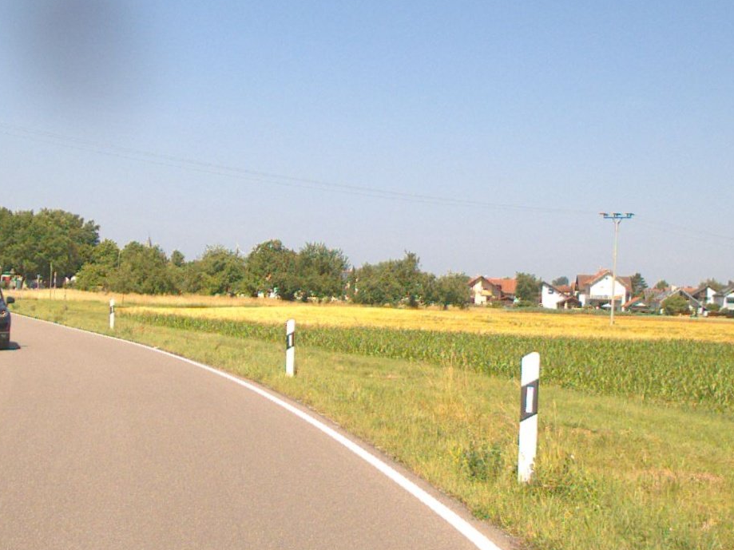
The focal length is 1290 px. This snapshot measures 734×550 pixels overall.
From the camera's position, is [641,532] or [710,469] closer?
[641,532]

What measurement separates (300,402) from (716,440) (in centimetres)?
723

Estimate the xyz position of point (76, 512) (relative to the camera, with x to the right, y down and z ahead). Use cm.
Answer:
(-201, 157, 882)

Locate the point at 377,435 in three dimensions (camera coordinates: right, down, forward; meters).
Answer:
(0.11, 1.65, 13.91)

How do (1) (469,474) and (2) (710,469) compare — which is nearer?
(1) (469,474)

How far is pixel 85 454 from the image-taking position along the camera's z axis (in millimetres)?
12059

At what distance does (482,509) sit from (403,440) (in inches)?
159

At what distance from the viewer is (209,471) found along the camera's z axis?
36.1 ft

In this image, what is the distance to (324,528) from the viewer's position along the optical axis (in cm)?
825

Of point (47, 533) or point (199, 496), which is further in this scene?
point (199, 496)

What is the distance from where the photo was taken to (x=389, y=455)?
12.1 meters

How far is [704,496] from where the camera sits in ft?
38.6

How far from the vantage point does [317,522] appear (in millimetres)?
8639

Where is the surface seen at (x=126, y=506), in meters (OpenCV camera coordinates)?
(-1.74, 1.60, 9.23)

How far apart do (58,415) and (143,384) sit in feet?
16.9

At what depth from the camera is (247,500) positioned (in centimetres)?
946

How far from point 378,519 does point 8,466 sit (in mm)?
4144

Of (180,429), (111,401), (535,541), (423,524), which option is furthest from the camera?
(111,401)

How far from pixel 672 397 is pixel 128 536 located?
76.9ft

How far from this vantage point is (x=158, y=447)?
1271 cm

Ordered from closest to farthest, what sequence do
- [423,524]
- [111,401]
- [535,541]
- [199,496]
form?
[535,541], [423,524], [199,496], [111,401]

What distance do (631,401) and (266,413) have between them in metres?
14.5

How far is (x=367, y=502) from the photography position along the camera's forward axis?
30.6 feet
